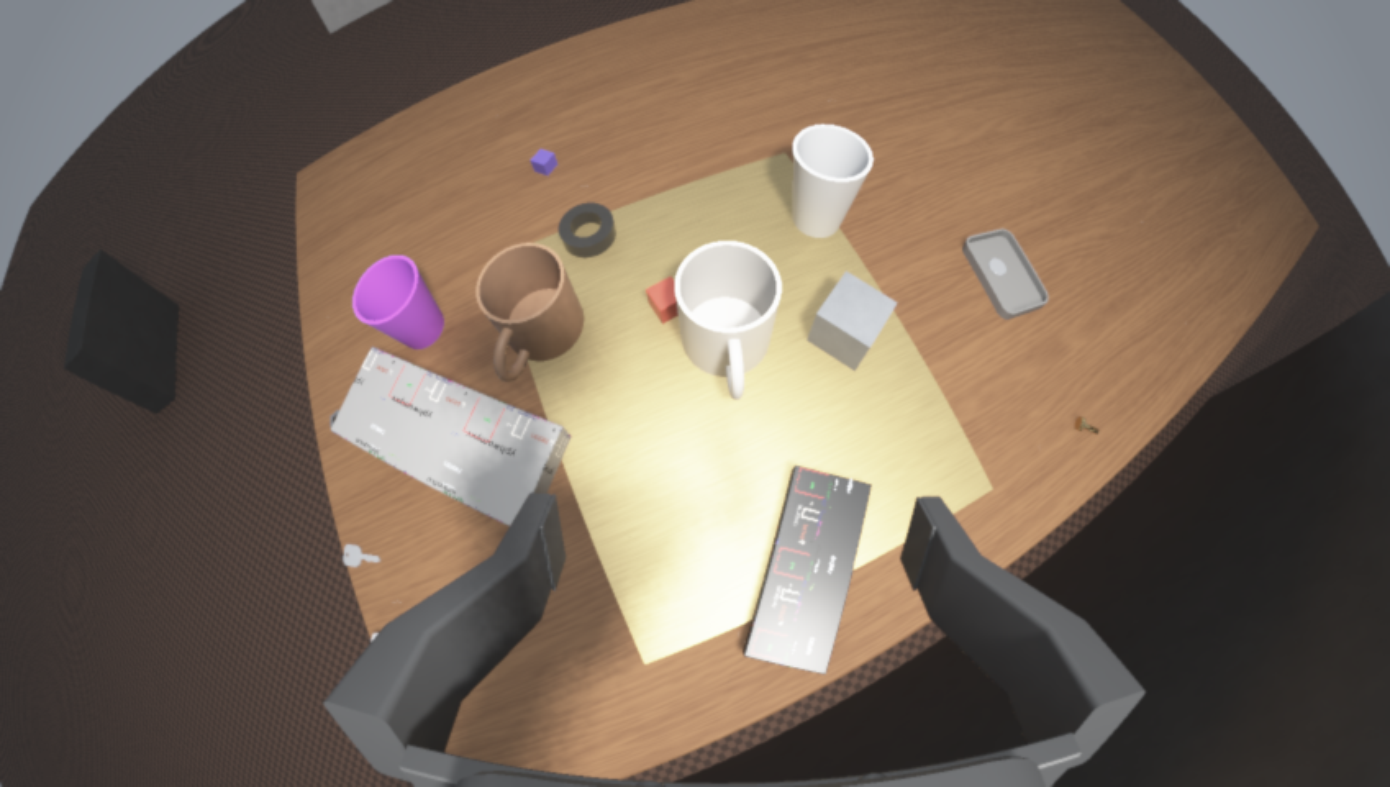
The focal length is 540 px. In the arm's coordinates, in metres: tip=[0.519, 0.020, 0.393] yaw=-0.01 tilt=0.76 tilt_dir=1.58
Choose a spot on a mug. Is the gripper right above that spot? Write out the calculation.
Mug: pixel (726, 300)
Spot straight below the gripper: (720, 562)
Gap right in the picture ≈ 0.006 m
Gap up in the picture ≈ 0.236 m
Picture right, in the arm's axes = (cos(yaw), sin(yaw)) = (cos(-0.01), sin(-0.01)) = (1.000, -0.010)
Picture up, in the arm's axes = (-sin(yaw), cos(yaw)) = (0.010, 1.000)
Move = gap right * picture right + gap up * picture up = 0.006 * (1.000, -0.010) + 0.236 * (0.010, 1.000) = (0.008, 0.236) m
Target = tip + move = (0.519, 0.020) + (0.008, 0.236) = (0.527, 0.256) m
Length of the move = sqrt(0.008^2 + 0.236^2) = 0.236 m
Lined up (within 0.02 m)? 0.236 >= 0.02, so no
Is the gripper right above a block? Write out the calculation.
Block: pixel (849, 320)
Spot straight below the gripper: (720, 562)
Gap right in the picture ≈ 0.107 m
Gap up in the picture ≈ 0.192 m
Picture right, in the arm's axes = (cos(yaw), sin(yaw)) = (cos(-0.01), sin(-0.01)) = (1.000, -0.010)
Picture up, in the arm's axes = (-sin(yaw), cos(yaw)) = (0.010, 1.000)
Move = gap right * picture right + gap up * picture up = 0.107 * (1.000, -0.010) + 0.192 * (0.010, 1.000) = (0.109, 0.191) m
Target = tip + move = (0.519, 0.020) + (0.109, 0.191) = (0.628, 0.211) m
Length of the move = sqrt(0.109^2 + 0.191^2) = 0.220 m
Lined up (within 0.02 m)? 0.220 >= 0.02, so no
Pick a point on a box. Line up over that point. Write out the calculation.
Box: pixel (808, 571)
Spot straight below the gripper: (720, 562)
Gap right in the picture ≈ 0.068 m
Gap up in the picture ≈ -0.008 m
Picture right, in the arm's axes = (cos(yaw), sin(yaw)) = (cos(-0.01), sin(-0.01)) = (1.000, -0.010)
Picture up, in the arm's axes = (-sin(yaw), cos(yaw)) = (0.010, 1.000)
Move = gap right * picture right + gap up * picture up = 0.068 * (1.000, -0.010) + (-0.008) * (0.010, 1.000) = (0.068, -0.009) m
Target = tip + move = (0.519, 0.020) + (0.068, -0.009) = (0.587, 0.011) m
Length of the move = sqrt(0.068^2 + (-0.009)^2) = 0.069 m
Already lined up (within 0.02 m)? 0.069 >= 0.02, so no
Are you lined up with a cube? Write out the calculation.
Cube: pixel (663, 299)
Spot straight below the gripper: (720, 562)
Gap right in the picture ≈ -0.051 m
Gap up in the picture ≈ 0.225 m
Picture right, in the arm's axes = (cos(yaw), sin(yaw)) = (cos(-0.01), sin(-0.01)) = (1.000, -0.010)
Picture up, in the arm's axes = (-sin(yaw), cos(yaw)) = (0.010, 1.000)
Move = gap right * picture right + gap up * picture up = -0.051 * (1.000, -0.010) + 0.225 * (0.010, 1.000) = (-0.049, 0.226) m
Target = tip + move = (0.519, 0.020) + (-0.049, 0.226) = (0.470, 0.246) m
Length of the move = sqrt((-0.049)^2 + 0.226^2) = 0.231 m
Lined up (within 0.02 m)? 0.231 >= 0.02, so no
